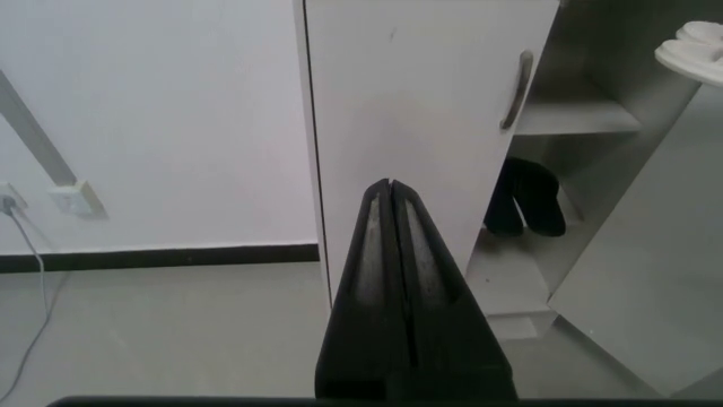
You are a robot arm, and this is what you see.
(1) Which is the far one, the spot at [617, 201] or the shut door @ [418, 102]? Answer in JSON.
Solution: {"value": "spot at [617, 201]"}
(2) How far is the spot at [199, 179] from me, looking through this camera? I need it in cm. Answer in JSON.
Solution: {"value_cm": 86.9}
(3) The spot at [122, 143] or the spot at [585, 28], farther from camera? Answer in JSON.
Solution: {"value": "spot at [122, 143]"}
